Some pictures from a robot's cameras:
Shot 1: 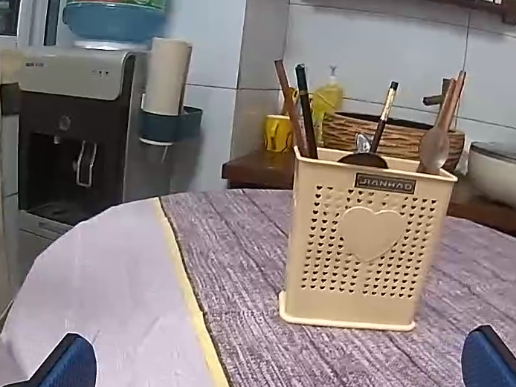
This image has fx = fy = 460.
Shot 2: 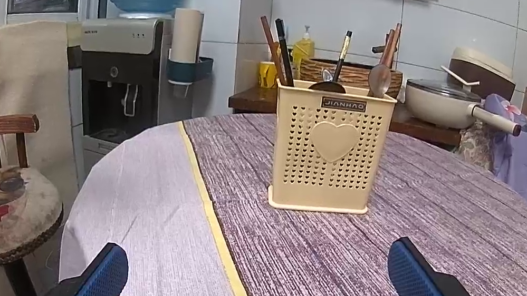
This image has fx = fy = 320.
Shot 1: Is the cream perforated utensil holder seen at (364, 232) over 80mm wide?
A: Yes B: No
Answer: A
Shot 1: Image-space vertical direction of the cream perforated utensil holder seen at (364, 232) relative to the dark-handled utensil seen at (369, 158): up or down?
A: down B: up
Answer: A
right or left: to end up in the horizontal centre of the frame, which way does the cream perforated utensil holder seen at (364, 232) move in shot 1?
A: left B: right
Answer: A
